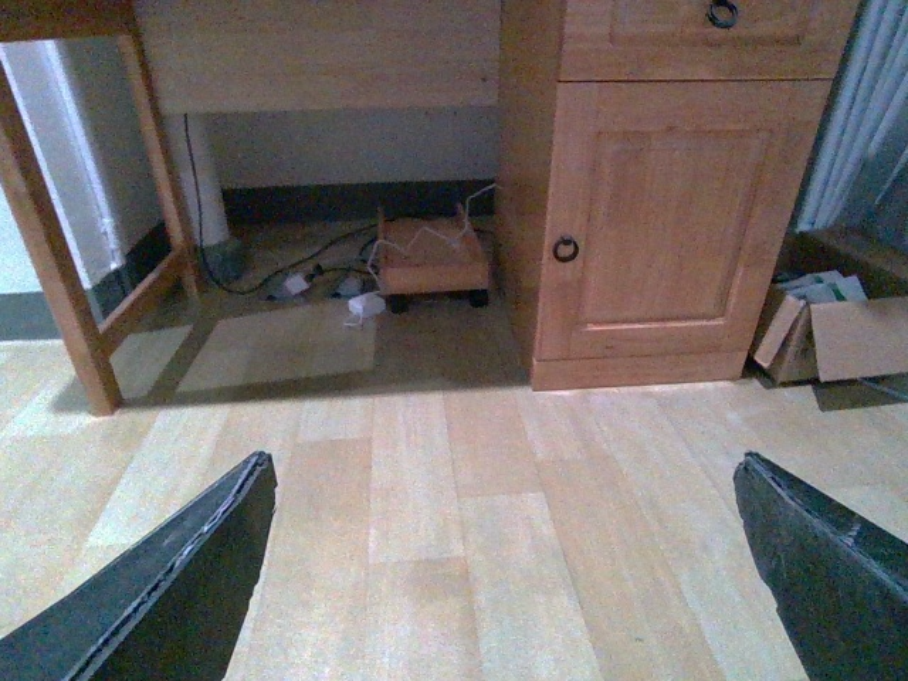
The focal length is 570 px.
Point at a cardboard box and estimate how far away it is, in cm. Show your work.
Position in the image: (833, 341)
Endpoints: (829, 302), (829, 380)
Size in the image = 380 − 302 = 78 px
True size ≈ 13.5 cm
Distance from the camera = focal length × true size ÷ size in the image = 570 × 13.5 ÷ 78 = 98.7 cm
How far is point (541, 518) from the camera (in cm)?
79.6
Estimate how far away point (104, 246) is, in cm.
114.4
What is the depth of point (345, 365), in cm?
114.6
